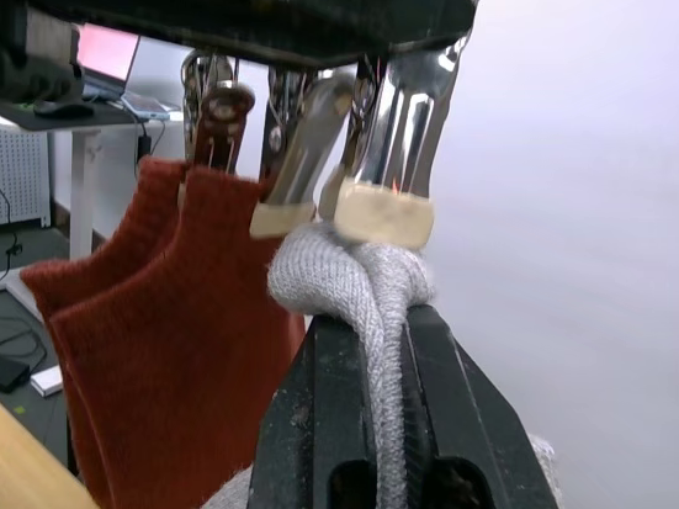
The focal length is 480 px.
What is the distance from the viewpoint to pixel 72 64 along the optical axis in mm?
104

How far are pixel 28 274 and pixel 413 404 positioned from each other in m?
0.136

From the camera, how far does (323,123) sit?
0.124m

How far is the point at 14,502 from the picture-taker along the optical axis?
245 millimetres

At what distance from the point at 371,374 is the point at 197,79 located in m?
0.122

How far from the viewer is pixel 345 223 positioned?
8.7cm

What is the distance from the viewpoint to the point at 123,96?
0.996 meters

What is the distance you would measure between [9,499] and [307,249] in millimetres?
264

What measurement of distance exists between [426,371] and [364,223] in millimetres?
30

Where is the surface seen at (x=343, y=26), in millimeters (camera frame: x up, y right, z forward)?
(40, 1, 85)

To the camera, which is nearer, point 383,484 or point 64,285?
point 383,484

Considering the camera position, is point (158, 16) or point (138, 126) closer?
point (158, 16)

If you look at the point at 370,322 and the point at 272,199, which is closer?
the point at 370,322

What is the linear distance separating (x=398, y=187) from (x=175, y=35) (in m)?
0.050

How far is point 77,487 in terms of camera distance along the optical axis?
10.24 inches

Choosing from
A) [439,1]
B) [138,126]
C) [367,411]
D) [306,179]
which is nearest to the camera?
[367,411]

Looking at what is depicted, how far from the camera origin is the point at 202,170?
0.463 ft

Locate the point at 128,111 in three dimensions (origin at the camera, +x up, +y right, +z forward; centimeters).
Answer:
(28.1, -41.5, 93.5)

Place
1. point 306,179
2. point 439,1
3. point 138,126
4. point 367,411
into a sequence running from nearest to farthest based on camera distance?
point 367,411 < point 439,1 < point 306,179 < point 138,126

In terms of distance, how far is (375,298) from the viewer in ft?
0.257

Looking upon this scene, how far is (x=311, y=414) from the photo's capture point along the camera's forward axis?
2.50 inches

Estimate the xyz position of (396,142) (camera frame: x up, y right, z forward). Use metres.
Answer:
(0.021, 0.010, 0.091)

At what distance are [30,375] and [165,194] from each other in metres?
1.089
